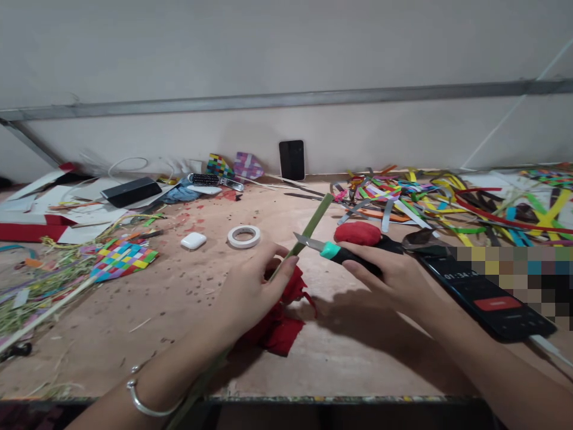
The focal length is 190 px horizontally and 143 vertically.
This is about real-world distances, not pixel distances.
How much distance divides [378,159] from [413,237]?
376 millimetres

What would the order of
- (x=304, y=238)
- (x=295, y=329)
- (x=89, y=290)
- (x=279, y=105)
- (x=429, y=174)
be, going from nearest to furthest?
(x=304, y=238) < (x=295, y=329) < (x=89, y=290) < (x=279, y=105) < (x=429, y=174)

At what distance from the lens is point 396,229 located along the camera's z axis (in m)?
0.430

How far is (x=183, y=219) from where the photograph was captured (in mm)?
460

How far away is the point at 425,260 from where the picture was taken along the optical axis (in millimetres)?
352

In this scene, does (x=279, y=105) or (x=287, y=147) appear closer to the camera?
(x=279, y=105)

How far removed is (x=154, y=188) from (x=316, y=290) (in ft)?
1.824

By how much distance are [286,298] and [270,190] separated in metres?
0.393

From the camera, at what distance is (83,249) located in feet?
1.207

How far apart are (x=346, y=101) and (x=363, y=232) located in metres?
0.420

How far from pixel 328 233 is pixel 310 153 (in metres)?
0.351

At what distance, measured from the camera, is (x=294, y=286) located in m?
0.295

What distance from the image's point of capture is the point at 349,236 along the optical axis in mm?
371

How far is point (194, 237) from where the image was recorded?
384mm

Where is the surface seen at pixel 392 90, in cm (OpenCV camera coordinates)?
(24.7, -38.6, 45.6)

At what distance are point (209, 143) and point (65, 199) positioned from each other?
470mm

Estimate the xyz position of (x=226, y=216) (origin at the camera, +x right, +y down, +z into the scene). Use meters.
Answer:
(-0.155, 0.003, 0.470)

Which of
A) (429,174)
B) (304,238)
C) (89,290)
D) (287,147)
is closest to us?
(304,238)

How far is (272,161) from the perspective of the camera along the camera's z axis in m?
0.595

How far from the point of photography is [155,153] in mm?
573

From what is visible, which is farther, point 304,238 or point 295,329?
point 295,329

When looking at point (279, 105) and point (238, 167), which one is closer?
point (279, 105)

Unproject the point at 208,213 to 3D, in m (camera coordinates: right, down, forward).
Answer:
(-0.207, -0.006, 0.479)
